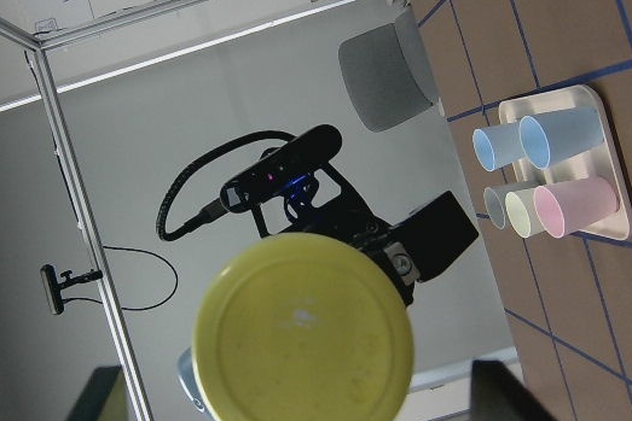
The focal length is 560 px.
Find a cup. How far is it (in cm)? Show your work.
Pixel: (570, 205)
Endpoints: (568, 182), (585, 225)
Size in the image = sqrt((585 - 568)^2 + (225 - 182)^2) = 46 px
Actual size: about 6.3 cm
Distance from the camera = focal length * actual size / size in the image = 560 * 6.3 / 46 = 76.7 cm
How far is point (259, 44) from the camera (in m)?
2.610
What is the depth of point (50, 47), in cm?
141.7
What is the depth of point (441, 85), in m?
1.322
